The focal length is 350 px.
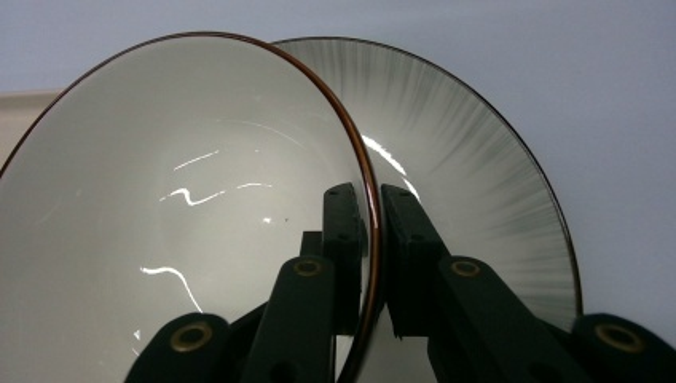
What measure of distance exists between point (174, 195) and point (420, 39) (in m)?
0.132

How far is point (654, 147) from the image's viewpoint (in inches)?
4.73

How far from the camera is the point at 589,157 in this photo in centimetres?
12.5

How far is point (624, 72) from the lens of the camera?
12.9 cm

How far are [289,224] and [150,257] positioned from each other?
0.234 feet

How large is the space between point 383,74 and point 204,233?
0.106m

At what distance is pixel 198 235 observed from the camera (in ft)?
0.531

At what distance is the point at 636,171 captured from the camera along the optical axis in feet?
0.393

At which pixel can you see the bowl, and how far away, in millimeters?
(184, 208), 161 millimeters

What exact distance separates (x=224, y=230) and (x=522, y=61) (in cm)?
14.7

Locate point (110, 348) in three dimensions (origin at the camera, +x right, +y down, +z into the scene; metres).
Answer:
(-0.094, 0.065, 0.142)

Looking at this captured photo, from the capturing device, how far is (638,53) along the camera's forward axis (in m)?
0.129

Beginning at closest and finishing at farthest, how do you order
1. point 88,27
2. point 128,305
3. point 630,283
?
point 630,283
point 128,305
point 88,27

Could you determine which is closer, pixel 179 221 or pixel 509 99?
pixel 509 99

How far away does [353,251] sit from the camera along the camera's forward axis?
7.5cm

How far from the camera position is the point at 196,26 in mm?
191

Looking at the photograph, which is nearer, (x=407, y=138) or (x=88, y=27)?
(x=407, y=138)

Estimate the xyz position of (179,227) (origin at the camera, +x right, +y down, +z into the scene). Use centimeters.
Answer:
(-7.4, 1.7, 16.2)
